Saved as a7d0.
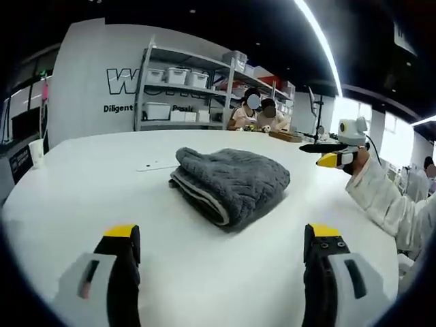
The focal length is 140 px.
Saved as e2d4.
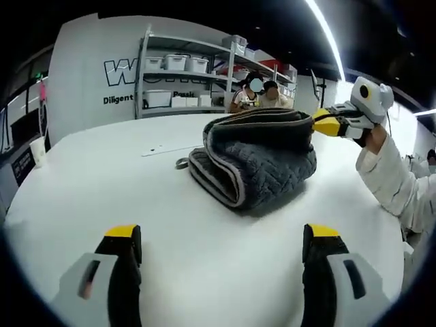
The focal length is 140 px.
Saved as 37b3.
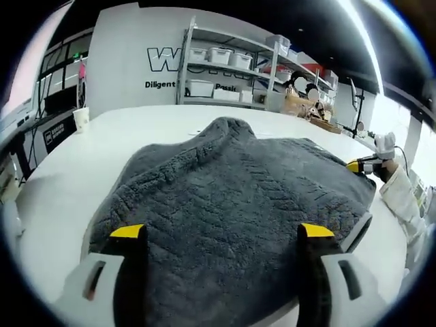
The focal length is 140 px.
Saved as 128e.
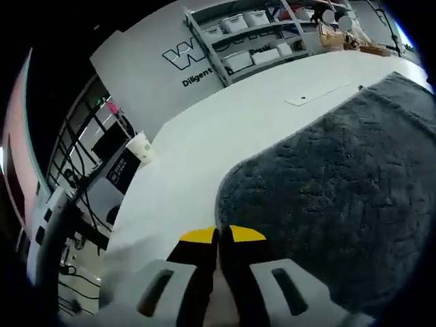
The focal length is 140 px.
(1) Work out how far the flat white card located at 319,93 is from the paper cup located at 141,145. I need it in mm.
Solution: 470 mm
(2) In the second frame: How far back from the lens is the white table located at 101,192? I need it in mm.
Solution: 167 mm
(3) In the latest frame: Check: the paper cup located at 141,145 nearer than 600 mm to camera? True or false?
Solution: True
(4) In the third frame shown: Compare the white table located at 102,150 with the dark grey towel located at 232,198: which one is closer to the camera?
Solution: The dark grey towel
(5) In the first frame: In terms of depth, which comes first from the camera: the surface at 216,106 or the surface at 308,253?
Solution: The surface at 308,253
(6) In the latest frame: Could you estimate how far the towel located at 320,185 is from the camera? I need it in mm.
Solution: 97 mm
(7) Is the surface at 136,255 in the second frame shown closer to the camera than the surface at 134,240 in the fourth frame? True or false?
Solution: True
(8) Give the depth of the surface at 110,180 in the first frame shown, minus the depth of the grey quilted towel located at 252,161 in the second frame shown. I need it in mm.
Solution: 69 mm
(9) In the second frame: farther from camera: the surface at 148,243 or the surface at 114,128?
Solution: The surface at 114,128
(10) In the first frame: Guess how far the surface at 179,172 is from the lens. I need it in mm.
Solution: 245 mm
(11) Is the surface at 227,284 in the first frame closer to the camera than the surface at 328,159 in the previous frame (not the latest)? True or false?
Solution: True
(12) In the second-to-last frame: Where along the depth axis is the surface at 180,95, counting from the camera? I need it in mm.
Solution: 1824 mm
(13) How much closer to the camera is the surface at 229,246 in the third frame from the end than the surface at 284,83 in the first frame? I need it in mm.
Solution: 4132 mm
